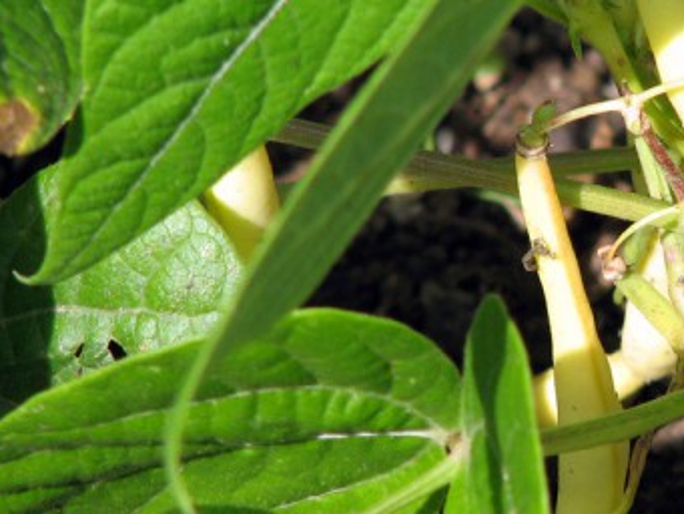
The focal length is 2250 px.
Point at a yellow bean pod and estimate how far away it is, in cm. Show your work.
Pixel: (245, 201)
Endpoints: (239, 255), (255, 149)
Apparent size = sqrt((255 - 239)^2 + (255 - 149)^2) = 107 px
Real size: about 1.8 cm
Distance from the camera = focal length * real size / apparent size = 2250 * 1.8 / 107 = 37.9 cm
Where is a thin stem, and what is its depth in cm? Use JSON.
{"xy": [626, 157], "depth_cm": 39.8}
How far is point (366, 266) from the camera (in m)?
0.52
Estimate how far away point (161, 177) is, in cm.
28.6
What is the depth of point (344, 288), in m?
0.51
